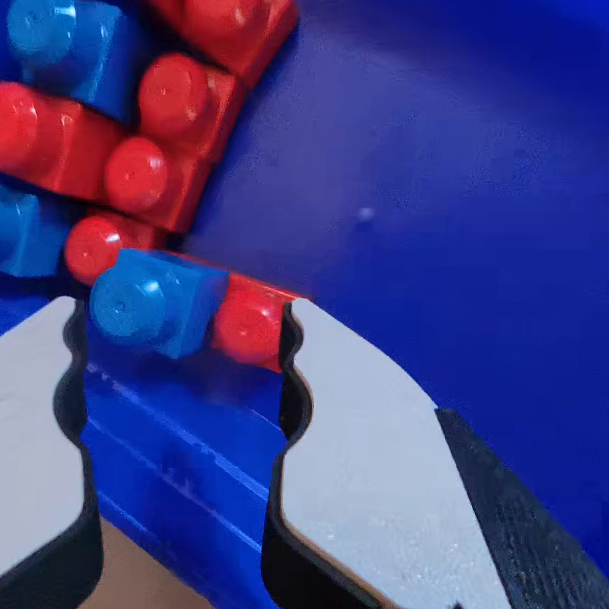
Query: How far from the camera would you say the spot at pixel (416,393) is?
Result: 10.2 cm
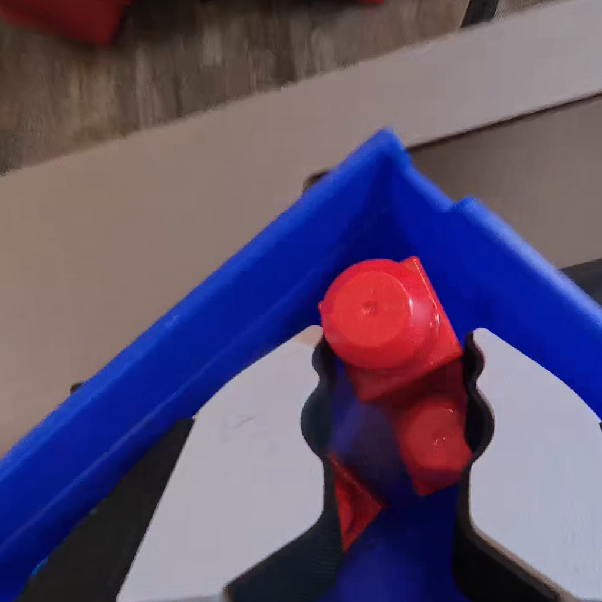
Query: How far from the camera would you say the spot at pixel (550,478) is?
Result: 7.0 cm
